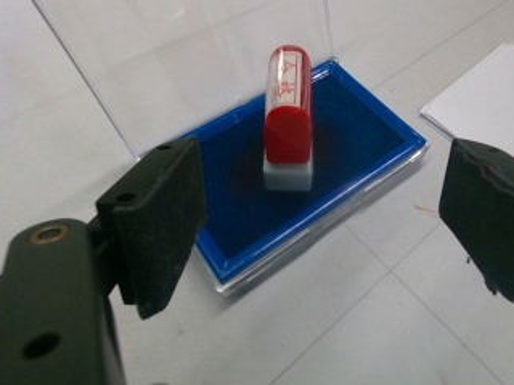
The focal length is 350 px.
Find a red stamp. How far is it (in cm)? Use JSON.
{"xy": [288, 121], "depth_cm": 14.0}
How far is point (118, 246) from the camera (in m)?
0.074
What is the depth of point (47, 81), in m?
0.231
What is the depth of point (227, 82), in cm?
22.7
